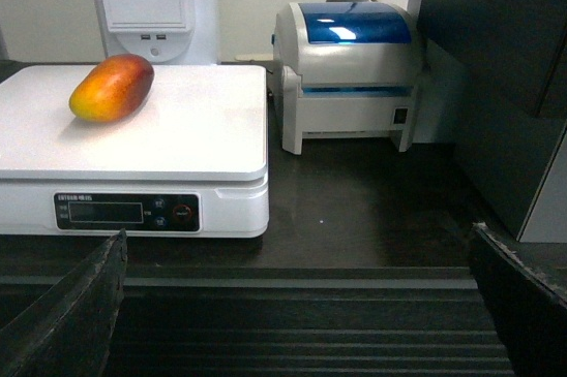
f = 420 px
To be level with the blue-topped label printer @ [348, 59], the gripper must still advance 40 cm.
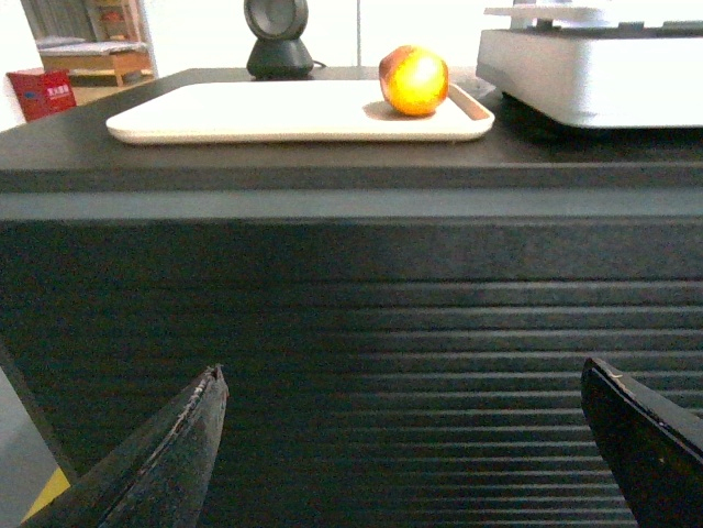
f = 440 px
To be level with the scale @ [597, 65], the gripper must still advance 23 cm.
